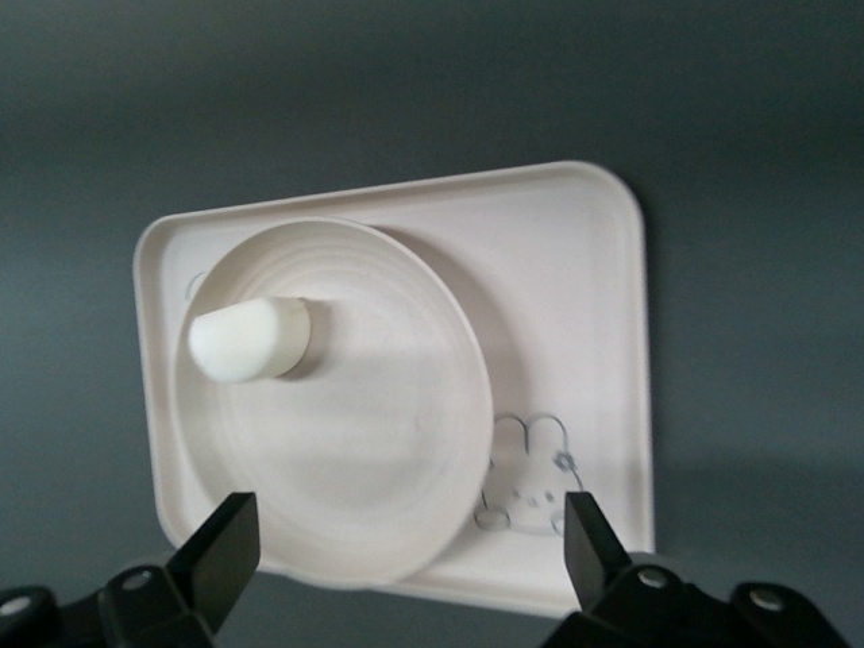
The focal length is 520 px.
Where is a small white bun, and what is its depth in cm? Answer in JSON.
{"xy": [257, 338], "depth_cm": 25.8}
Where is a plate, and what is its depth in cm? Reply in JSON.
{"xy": [361, 446], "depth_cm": 29.2}
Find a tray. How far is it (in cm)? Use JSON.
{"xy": [535, 246], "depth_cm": 25.3}
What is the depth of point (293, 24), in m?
0.292
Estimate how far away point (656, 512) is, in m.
0.245
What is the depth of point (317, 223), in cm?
27.4
